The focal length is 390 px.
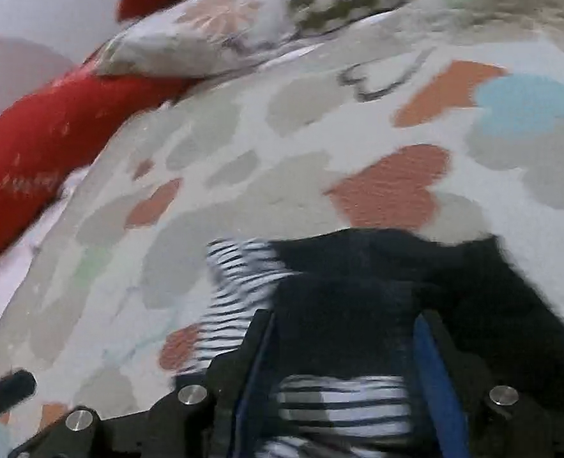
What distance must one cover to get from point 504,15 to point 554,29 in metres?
0.066

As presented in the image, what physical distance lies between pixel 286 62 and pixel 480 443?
0.639 metres

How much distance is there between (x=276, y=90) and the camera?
0.506m

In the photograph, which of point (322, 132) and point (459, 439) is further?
point (322, 132)

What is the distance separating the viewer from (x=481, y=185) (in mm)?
230

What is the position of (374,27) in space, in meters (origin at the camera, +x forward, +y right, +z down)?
(0.530, 0.132, -0.308)

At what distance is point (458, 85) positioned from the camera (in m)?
0.308

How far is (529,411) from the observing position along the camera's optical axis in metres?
0.062

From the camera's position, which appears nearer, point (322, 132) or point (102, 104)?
point (322, 132)

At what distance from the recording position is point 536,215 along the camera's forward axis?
0.194 meters

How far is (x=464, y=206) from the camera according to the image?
0.752ft

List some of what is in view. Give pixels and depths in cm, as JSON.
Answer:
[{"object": "pants", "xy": [350, 325], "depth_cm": 15.0}]

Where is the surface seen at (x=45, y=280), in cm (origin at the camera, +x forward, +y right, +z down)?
(48.8, -34.2, 7.4)

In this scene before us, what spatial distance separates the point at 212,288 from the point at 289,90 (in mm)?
298

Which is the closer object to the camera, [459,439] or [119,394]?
[459,439]

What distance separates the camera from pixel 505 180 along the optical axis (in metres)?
0.222

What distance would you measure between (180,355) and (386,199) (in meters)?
0.185

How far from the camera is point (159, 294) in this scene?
1.068ft
